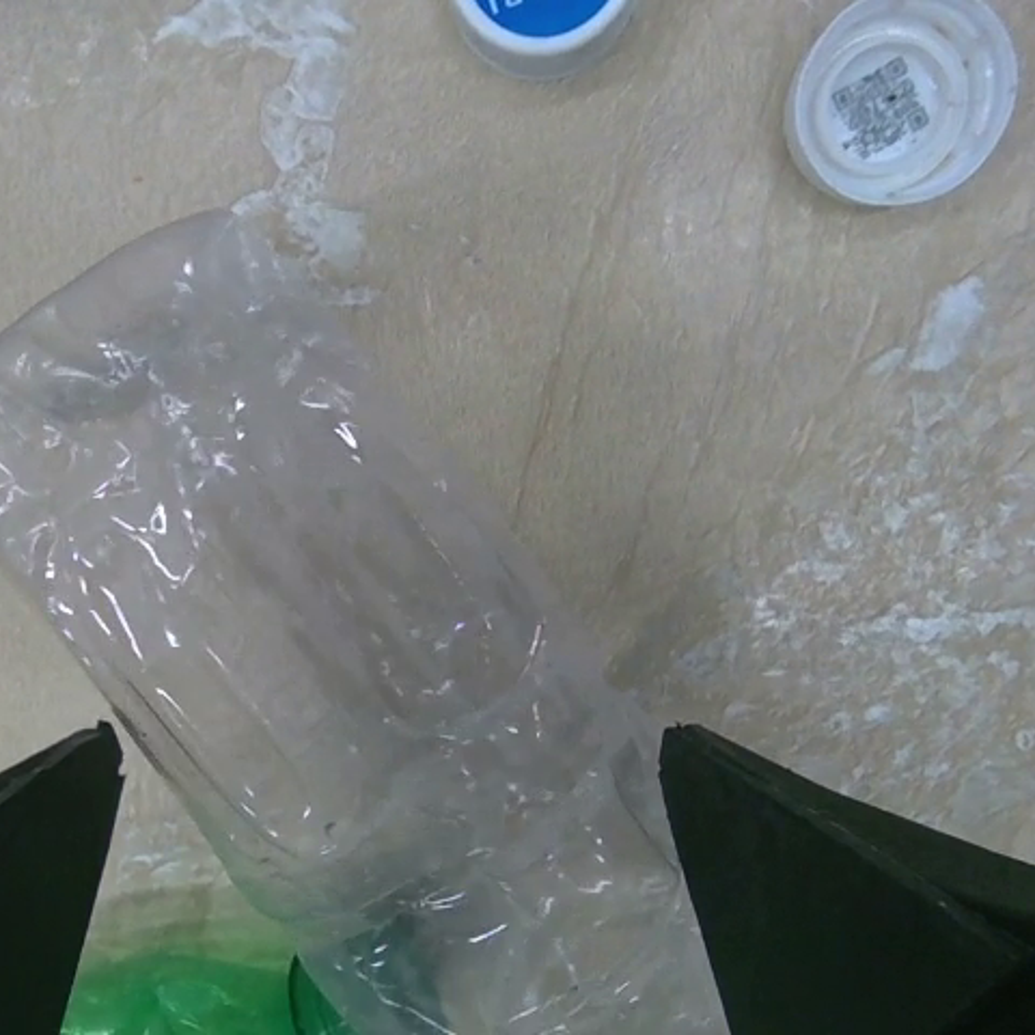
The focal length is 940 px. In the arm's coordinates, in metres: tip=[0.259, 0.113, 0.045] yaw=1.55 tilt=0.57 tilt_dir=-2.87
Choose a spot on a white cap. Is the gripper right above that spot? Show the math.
White cap: at (904, 85)
Spot straight below the gripper: (397, 741)
Gap right in the image ≈ 0.076 m
Gap up in the image ≈ 0.103 m
Image right, in the arm's axes = (cos(yaw), sin(yaw)) = (cos(1.55), sin(1.55)) = (0.021, 1.000)
Image up, in the arm's axes = (-sin(yaw), cos(yaw)) = (-1.000, 0.021)
Move = gap right × image right + gap up × image up = 0.076 × (0.021, 1.000) + 0.103 × (-1.000, 0.021) = (-0.101, 0.078) m
Goal = tip + move = (0.259, 0.113) + (-0.101, 0.078) = (0.158, 0.191) m
Length of the move = √((-0.101)² + 0.078²) = 0.128 m
Lined up (within 0.02 m)? 0.128 ≥ 0.02, so no
